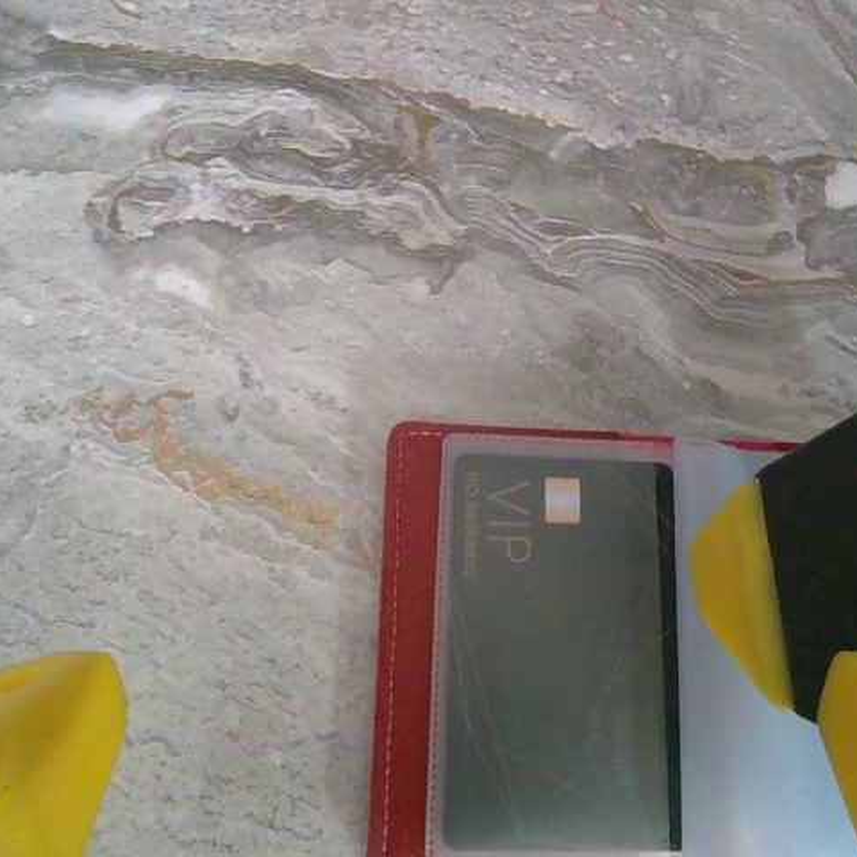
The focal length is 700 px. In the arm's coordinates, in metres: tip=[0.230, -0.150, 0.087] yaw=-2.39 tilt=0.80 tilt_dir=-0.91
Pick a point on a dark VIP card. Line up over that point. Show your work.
Dark VIP card: at (561, 661)
Spot straight below the gripper: (441, 688)
Gap right in the picture ≈ 0.027 m
Gap up in the picture ≈ 0.006 m
Picture right, in the arm's axes = (cos(yaw), sin(yaw)) = (cos(-2.39), sin(-2.39)) = (-0.731, -0.683)
Picture up, in the arm's axes = (-sin(yaw), cos(yaw)) = (0.683, -0.731)
Move = gap right × picture right + gap up × picture up = 0.027 × (-0.731, -0.683) + 0.006 × (0.683, -0.731) = (-0.016, -0.023) m
New position = tip + move = (0.230, -0.150) + (-0.016, -0.023) = (0.214, -0.173) m
Length of the move = √((-0.016)² + (-0.023)²) = 0.028 m
Lined up before the move (within 0.02 m)? 0.028 ≥ 0.02, so no
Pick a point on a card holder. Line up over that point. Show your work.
Card holder: at (407, 625)
Spot straight below the gripper: (441, 688)
Gap right in the picture ≈ -0.008 m
Gap up in the picture ≈ 0.015 m
Picture right, in the arm's axes = (cos(yaw), sin(yaw)) = (cos(-2.39), sin(-2.39)) = (-0.731, -0.683)
Picture up, in the arm's axes = (-sin(yaw), cos(yaw)) = (0.683, -0.731)
Move = gap right × picture right + gap up × picture up = -0.008 × (-0.731, -0.683) + 0.015 × (0.683, -0.731) = (0.016, -0.006) m
New position = tip + move = (0.230, -0.150) + (0.016, -0.006) = (0.246, -0.156) m
Length of the move = √(0.016² + (-0.006)²) = 0.017 m
Lined up before the move (within 0.02 m)? 0.017 < 0.02, so yes
